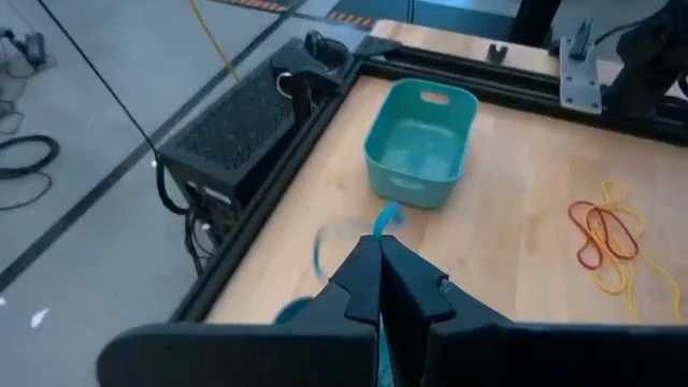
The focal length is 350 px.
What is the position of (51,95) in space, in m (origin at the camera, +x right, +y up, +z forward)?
(-1.610, 0.559, 1.877)

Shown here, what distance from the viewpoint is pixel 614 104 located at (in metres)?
0.44

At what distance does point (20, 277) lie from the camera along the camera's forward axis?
123.7 centimetres

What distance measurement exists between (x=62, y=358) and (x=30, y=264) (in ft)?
1.39

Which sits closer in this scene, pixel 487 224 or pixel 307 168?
pixel 487 224

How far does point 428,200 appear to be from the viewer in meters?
0.36

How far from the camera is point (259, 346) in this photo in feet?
0.12

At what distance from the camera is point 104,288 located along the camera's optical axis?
1.21 meters

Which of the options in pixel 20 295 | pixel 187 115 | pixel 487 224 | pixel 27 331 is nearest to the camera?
pixel 487 224

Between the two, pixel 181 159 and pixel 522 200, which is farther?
pixel 181 159

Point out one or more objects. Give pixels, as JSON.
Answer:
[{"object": "blue rubber band", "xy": [386, 218]}]

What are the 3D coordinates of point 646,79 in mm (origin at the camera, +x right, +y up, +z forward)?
(351, 139, 404)

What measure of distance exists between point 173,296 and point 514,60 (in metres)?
1.21

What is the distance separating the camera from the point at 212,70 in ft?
6.62

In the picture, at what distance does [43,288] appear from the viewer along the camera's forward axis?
1210mm

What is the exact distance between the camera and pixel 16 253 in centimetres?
129.7

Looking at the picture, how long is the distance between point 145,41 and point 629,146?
2.61 m

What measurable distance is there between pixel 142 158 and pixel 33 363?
2.849ft
